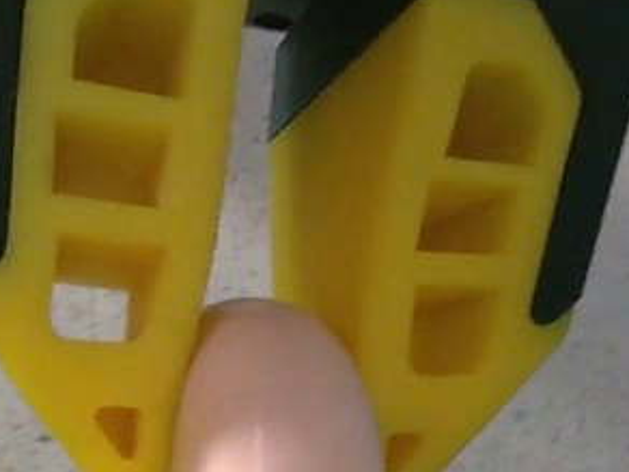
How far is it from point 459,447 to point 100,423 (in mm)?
40

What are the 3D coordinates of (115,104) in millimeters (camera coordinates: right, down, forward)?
(-18, -12, 78)

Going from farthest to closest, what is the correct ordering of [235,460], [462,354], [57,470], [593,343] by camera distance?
[593,343] → [57,470] → [462,354] → [235,460]

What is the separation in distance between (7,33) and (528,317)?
60 millimetres

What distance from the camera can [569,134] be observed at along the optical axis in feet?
0.30

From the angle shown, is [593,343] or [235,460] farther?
[593,343]

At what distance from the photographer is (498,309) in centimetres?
9.3

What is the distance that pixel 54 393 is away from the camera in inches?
3.23

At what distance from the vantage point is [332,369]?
0.08 m

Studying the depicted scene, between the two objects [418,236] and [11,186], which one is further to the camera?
[418,236]

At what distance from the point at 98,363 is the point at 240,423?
17mm

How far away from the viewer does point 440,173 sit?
0.290 ft

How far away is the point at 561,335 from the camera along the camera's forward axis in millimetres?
96

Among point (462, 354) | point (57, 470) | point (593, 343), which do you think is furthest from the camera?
point (593, 343)

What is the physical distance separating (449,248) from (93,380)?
42 mm

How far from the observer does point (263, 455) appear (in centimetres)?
7.3

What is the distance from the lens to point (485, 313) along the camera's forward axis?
94 mm

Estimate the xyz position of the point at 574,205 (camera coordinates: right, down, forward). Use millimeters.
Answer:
(28, -3, 93)

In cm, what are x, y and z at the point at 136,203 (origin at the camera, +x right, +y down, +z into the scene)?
(-1.8, -0.3, 8.5)

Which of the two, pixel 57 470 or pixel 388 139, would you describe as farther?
pixel 57 470

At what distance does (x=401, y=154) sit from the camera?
87 mm

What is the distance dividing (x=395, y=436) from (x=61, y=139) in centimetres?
4.8
